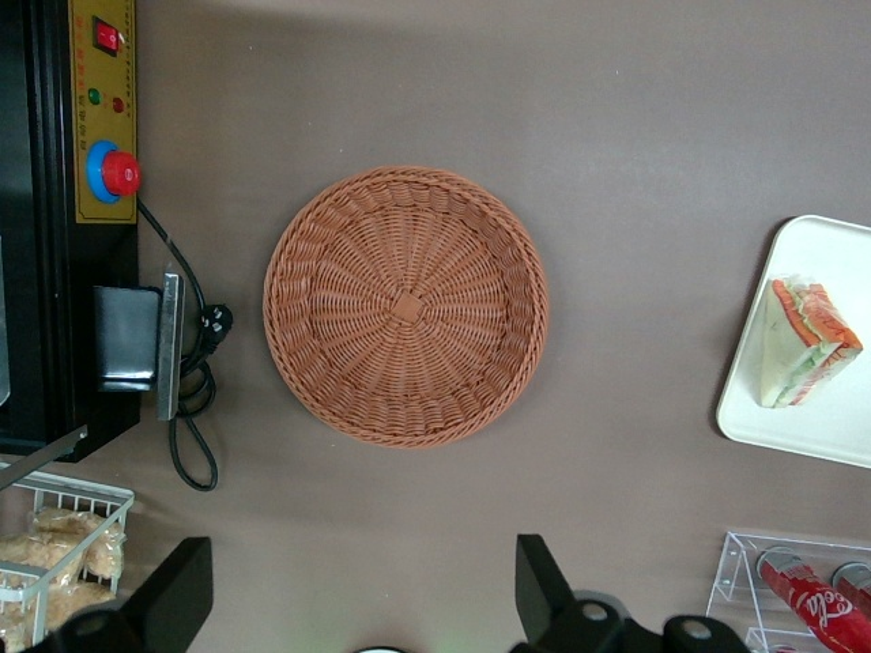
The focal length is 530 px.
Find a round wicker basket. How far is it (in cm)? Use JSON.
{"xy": [406, 291], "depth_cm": 57.1}
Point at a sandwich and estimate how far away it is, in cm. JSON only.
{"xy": [809, 343], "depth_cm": 50.9}
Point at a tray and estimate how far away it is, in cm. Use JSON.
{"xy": [826, 250], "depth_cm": 57.6}
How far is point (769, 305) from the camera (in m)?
0.579
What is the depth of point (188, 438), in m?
0.622
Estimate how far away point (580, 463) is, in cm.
62.8
